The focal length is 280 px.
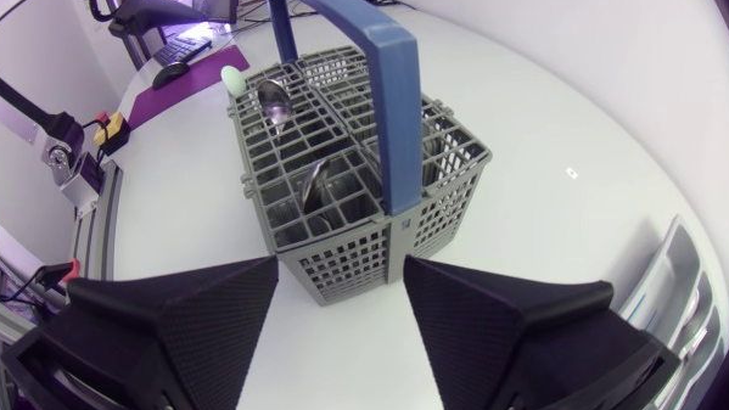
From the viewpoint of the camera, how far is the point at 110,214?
29.0 cm

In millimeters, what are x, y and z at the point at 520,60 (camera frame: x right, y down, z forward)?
(361, -319, 492)

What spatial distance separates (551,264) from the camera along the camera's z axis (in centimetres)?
23.5

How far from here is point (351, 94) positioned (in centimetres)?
21.5

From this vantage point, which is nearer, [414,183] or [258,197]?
[414,183]

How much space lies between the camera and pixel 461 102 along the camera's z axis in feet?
1.298

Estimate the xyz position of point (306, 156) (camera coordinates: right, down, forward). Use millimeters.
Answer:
(-38, -32, 176)

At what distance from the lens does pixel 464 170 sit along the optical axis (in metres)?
0.159

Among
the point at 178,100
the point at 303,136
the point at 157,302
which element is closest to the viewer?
the point at 157,302

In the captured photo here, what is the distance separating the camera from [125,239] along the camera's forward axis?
0.934 ft

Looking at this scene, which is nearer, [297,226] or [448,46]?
[297,226]

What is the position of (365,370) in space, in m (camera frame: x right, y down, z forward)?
(0.003, 0.137, 0.199)

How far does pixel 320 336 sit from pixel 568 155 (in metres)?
0.396

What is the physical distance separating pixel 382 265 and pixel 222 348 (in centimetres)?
15.0

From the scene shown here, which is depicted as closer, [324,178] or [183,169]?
[324,178]

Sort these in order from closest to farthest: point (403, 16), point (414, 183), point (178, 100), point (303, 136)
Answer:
point (414, 183) → point (303, 136) → point (178, 100) → point (403, 16)

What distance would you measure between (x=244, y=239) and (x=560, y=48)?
0.685 metres

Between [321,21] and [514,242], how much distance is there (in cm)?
79.4

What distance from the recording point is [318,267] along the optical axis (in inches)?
6.47

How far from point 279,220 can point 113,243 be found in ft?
1.124

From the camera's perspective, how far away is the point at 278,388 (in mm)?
190

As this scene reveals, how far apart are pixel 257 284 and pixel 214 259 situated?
219 mm

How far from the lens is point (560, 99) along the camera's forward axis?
0.401 m
